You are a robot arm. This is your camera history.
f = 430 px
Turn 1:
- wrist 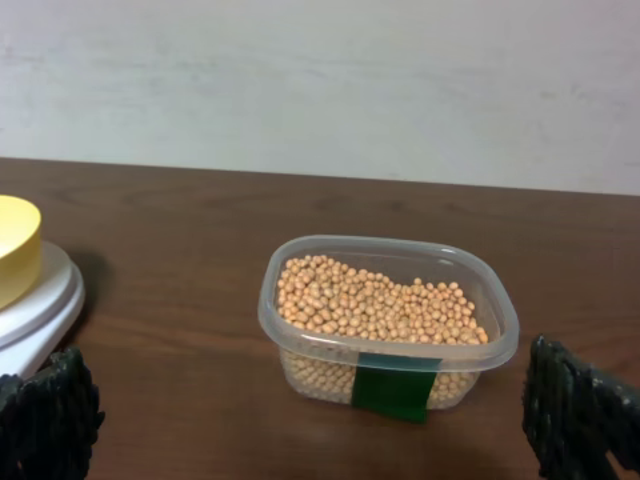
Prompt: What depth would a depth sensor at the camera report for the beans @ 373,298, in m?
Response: 0.307 m.

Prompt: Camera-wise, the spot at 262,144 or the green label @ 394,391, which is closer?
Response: The green label @ 394,391.

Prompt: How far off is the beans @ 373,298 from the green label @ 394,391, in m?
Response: 0.065 m.

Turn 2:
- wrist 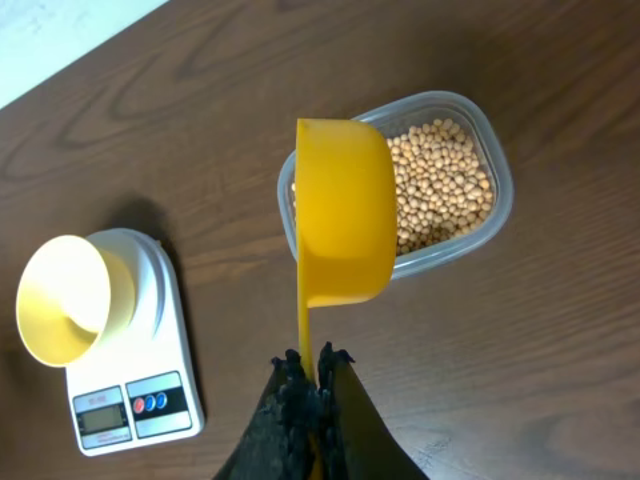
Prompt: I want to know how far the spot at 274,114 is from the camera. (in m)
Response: 0.434 m.

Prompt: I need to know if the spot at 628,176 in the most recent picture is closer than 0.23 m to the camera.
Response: No.

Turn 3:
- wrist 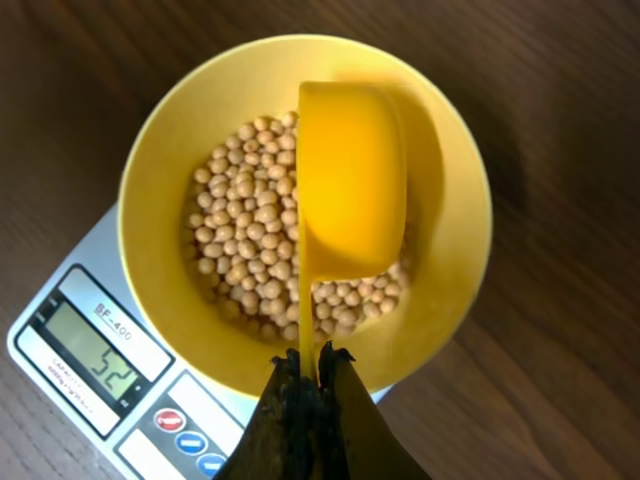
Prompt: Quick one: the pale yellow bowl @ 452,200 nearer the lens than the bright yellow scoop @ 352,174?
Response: No.

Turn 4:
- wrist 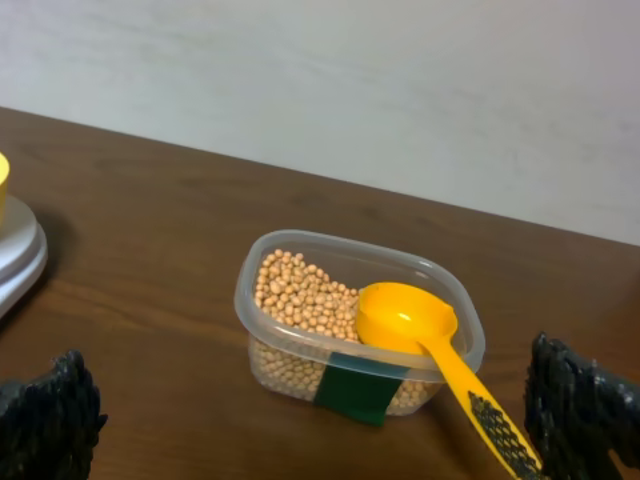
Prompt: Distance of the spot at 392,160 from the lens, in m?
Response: 0.612 m.

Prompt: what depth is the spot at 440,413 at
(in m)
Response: 0.310 m.

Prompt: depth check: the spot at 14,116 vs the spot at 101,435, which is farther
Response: The spot at 14,116.

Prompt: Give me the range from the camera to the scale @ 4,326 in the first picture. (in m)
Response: 0.280 m.

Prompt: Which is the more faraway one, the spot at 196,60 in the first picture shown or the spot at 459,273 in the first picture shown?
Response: The spot at 196,60 in the first picture shown.

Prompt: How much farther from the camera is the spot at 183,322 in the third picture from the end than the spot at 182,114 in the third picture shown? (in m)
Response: 0.271 m.

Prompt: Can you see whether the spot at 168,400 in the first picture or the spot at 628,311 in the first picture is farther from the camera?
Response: The spot at 628,311 in the first picture.

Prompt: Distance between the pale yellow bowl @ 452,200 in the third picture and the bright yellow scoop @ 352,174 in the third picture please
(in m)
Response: 0.047 m.

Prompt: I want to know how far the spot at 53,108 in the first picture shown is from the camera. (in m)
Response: 0.572 m.

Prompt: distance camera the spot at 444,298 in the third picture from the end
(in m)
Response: 0.353 m.

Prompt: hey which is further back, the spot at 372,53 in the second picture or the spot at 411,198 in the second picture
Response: The spot at 372,53 in the second picture.

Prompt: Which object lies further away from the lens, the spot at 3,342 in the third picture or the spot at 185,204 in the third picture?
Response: The spot at 3,342 in the third picture.

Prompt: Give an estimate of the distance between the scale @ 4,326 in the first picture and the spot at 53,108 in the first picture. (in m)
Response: 0.408 m.

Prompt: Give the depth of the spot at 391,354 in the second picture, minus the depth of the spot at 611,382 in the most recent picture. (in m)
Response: 0.288 m.

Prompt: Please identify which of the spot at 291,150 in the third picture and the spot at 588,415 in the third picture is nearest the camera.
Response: The spot at 291,150 in the third picture.

